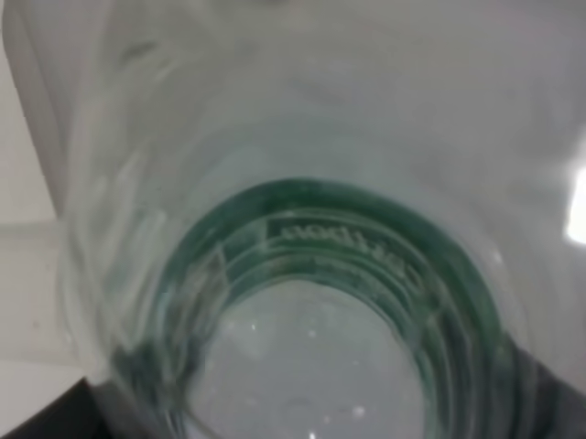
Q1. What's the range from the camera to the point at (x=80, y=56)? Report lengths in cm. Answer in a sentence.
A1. Along the camera's viewing axis, the point at (x=80, y=56) is 40.4 cm out.

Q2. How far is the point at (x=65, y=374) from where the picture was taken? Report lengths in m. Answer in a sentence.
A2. The range from the camera to the point at (x=65, y=374) is 0.366 m.

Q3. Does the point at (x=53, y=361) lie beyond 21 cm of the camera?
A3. yes

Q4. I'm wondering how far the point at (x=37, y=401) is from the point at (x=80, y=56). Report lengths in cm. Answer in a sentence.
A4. In the real scene, the point at (x=80, y=56) and the point at (x=37, y=401) are separated by 23.6 cm, point to point.

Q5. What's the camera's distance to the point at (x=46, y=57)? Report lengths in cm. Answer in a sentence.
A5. The estimated depth of the point at (x=46, y=57) from the camera is 38.4 cm.

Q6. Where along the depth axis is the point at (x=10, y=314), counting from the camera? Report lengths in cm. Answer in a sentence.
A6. The camera sees the point at (x=10, y=314) at a depth of 33.7 cm.

